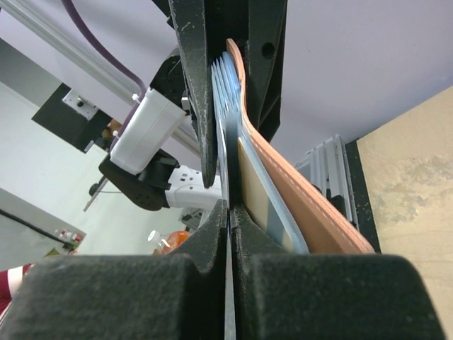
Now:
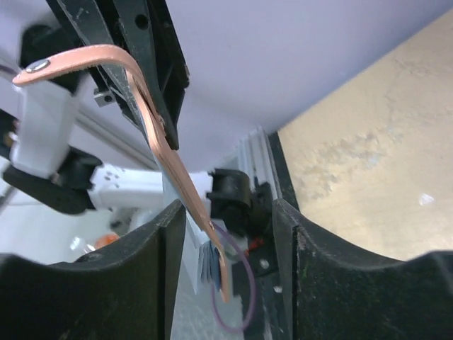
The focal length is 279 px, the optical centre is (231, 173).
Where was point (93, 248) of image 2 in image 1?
[166, 242]
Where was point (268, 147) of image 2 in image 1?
[345, 157]
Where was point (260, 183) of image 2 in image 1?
[332, 195]
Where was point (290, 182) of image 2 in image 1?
[367, 198]
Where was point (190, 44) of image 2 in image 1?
hidden
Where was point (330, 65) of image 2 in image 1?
[426, 68]
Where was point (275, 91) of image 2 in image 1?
[357, 98]
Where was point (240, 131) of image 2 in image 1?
[314, 138]
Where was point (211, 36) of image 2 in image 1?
[290, 42]
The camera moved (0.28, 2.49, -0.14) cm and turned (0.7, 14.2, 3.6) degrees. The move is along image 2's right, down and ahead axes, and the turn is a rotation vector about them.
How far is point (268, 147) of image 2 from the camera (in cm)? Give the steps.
Same point in image 1: (345, 157)
Lens distortion: small
Without the rotation = (345, 157) rotated by (-0.7, -14.2, -3.6) degrees = (269, 157)
Disparity in y = 157 − 147 = 10 px
Pixels from centre = 157 − 173 = -16 px
Depth = (focal length × move down − pixels from centre × move ahead) ÷ disparity = (279 × 2.49 − (-16) × (-0.14)) ÷ 10 = (694.71 − 2.24) ÷ 10 = 692.47 ÷ 10 = 69.2 cm
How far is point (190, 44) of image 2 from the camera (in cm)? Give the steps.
Same point in image 1: hidden, so can't triangulate
Estimated depth ≈ 59.2 cm
